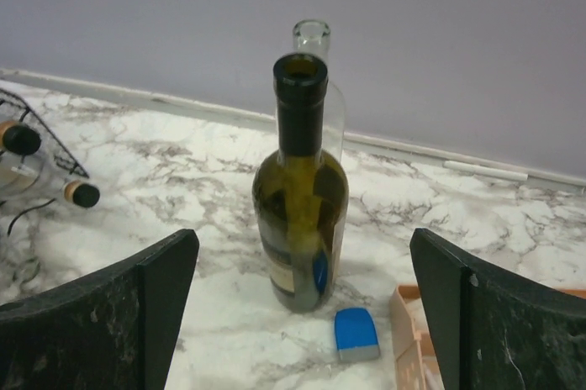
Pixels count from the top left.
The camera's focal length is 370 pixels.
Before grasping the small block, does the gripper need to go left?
no

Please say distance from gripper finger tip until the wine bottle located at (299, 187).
10.6 centimeters

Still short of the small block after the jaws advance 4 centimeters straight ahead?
yes

